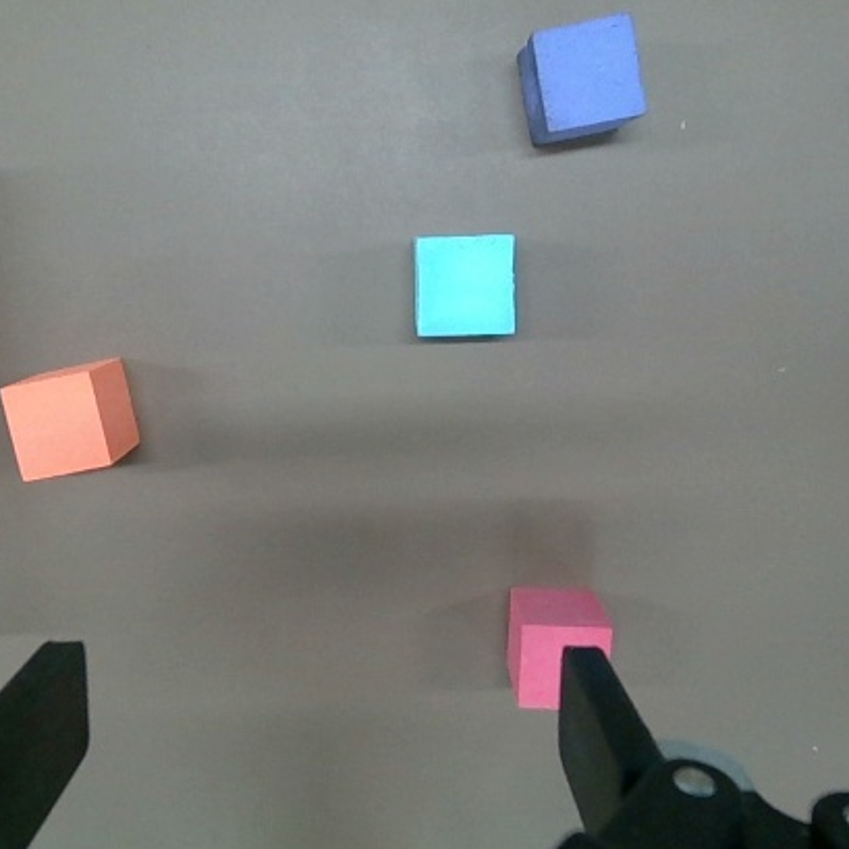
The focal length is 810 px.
[request] I'm aiming for the blue block at (x=582, y=81): left or right from here?
[reply] Right.
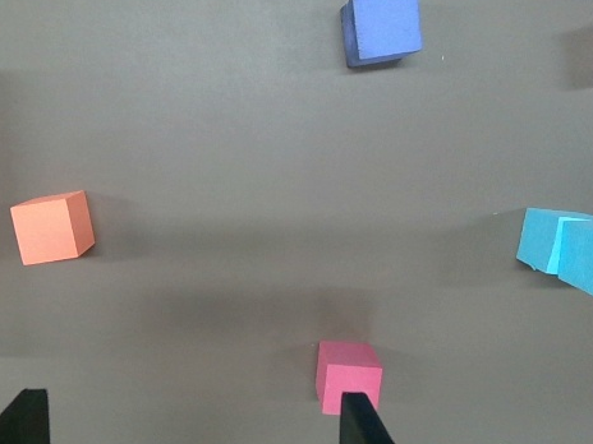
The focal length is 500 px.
[request] I'm aiming for the blue block at (x=381, y=19): left or right from here?
[reply] Right.
